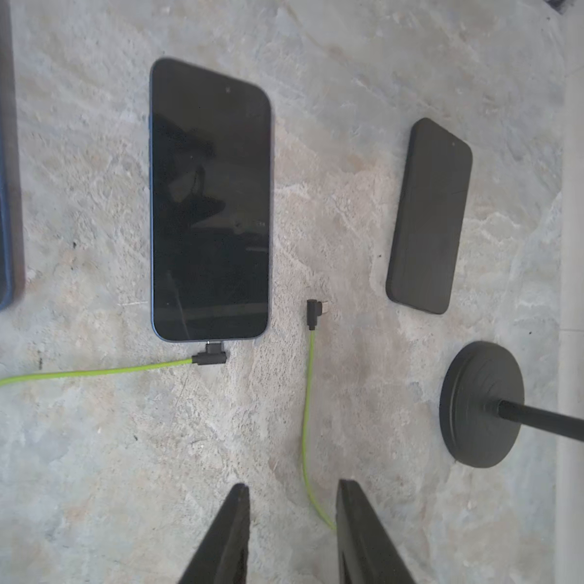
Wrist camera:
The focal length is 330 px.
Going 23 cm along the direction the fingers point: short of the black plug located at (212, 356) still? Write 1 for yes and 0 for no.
0
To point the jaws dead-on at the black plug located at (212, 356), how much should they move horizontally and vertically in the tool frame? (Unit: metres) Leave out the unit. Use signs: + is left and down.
[+0.055, +0.027]
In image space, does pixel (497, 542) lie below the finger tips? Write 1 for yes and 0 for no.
1
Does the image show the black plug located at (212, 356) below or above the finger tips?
above
